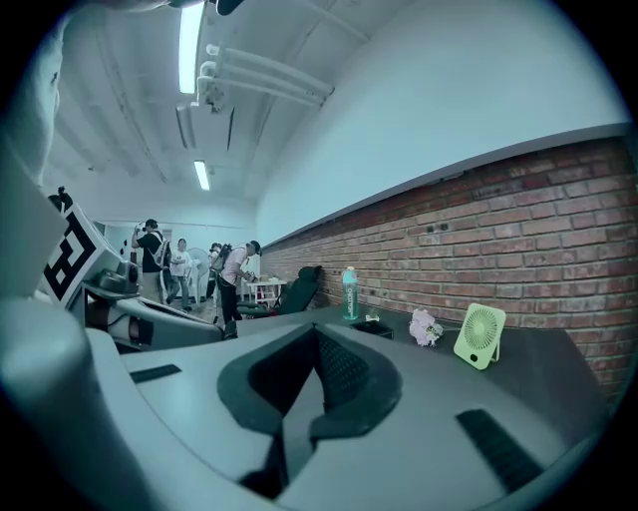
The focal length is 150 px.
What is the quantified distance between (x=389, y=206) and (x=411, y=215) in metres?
0.167

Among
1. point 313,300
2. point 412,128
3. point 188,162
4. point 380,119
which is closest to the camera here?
point 412,128

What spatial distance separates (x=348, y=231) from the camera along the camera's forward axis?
1211 millimetres

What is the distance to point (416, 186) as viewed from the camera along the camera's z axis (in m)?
0.676

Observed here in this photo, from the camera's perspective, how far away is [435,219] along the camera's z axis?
2.110 feet

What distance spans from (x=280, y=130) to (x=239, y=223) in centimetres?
307.3

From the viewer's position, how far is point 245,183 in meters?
3.651

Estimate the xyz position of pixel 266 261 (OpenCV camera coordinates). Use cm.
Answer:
(-133.6, 25.0, 374.8)

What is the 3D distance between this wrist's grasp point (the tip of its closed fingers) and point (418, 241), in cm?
83.3

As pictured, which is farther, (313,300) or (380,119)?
(313,300)

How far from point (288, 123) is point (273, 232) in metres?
1.854

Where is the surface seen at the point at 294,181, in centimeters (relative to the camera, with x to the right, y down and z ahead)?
(-31.6, -93.8, 186.2)

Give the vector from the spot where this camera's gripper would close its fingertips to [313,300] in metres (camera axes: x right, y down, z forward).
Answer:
(-0.050, 0.502, 1.560)

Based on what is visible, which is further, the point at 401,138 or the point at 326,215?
the point at 326,215

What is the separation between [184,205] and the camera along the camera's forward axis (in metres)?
3.441

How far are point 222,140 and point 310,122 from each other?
54.79 inches

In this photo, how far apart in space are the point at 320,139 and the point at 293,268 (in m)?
1.688

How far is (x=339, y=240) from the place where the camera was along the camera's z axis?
131.1cm

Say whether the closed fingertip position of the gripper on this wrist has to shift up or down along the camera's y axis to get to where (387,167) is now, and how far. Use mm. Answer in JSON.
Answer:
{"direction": "up", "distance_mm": 526}

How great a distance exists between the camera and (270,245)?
312.8 cm

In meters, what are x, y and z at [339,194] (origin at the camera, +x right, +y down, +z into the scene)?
(0.158, -0.440, 1.088)

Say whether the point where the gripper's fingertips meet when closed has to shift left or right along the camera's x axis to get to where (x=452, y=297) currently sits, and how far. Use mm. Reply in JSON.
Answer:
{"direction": "right", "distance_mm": 639}

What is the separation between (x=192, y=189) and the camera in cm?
353.8

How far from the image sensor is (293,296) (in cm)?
147.4

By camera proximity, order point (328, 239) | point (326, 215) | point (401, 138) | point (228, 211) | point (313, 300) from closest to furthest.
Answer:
point (401, 138) → point (326, 215) → point (328, 239) → point (313, 300) → point (228, 211)

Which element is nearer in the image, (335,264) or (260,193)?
(335,264)

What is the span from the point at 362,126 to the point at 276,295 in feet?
7.678
